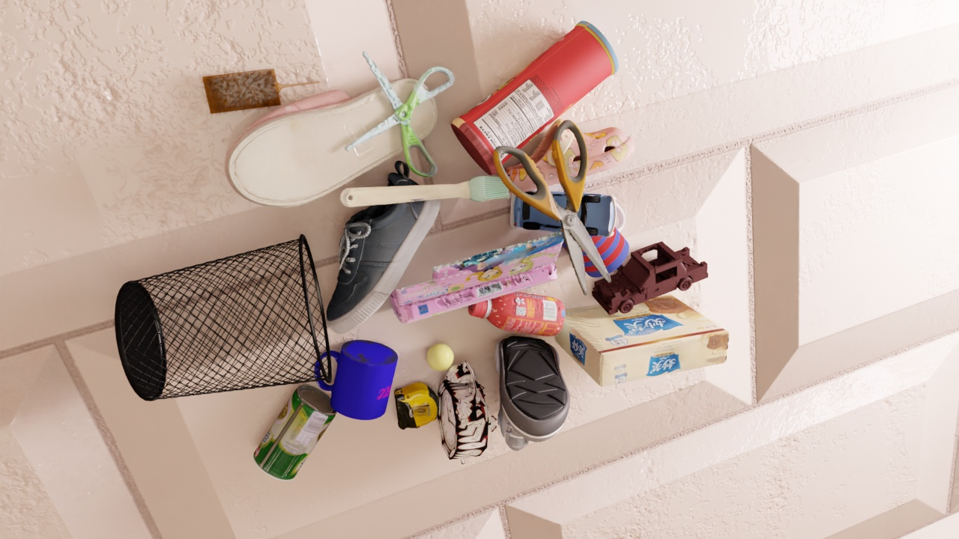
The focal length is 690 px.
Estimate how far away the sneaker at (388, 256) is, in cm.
89.0
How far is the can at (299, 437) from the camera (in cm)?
95.9
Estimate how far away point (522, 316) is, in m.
0.97
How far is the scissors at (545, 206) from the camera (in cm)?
86.0
